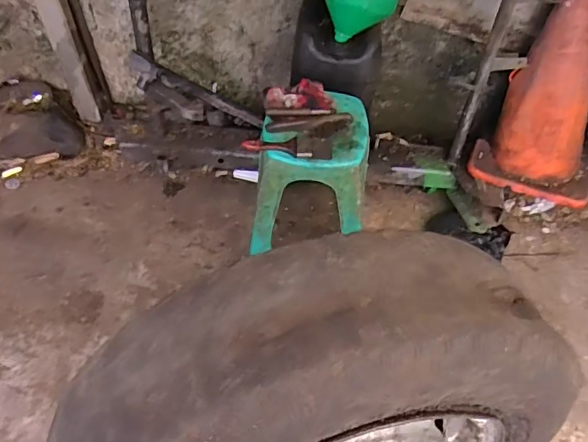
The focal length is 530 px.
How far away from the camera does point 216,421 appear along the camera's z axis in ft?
1.058

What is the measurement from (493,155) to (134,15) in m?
1.058

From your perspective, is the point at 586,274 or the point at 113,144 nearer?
the point at 586,274

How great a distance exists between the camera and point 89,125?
167.9 centimetres

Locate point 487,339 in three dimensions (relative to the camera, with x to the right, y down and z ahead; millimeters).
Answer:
(131, 81, 358)

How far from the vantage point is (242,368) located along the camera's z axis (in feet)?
1.092

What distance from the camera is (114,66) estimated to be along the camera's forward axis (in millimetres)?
1636

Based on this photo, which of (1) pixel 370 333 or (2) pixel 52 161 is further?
(2) pixel 52 161

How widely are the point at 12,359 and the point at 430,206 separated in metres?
1.255

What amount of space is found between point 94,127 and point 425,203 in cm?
107.9

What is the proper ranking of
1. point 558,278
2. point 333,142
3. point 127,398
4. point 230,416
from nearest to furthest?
point 230,416
point 127,398
point 333,142
point 558,278

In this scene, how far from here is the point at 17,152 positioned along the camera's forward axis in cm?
161.5

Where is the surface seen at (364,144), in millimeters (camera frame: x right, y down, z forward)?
(158, -173, 1185)

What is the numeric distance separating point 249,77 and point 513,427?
1.338 metres

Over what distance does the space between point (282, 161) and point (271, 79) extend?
0.541m

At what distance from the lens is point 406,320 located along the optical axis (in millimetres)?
344

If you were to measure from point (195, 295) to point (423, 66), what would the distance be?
1367mm

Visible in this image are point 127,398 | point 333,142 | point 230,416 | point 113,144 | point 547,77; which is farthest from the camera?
point 113,144

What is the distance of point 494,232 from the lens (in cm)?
152.2

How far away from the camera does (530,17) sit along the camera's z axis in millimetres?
1397

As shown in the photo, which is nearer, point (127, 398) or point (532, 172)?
point (127, 398)

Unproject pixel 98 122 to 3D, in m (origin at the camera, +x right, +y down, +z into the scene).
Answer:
(-0.622, -0.312, 1.674)

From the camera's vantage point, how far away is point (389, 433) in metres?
0.442
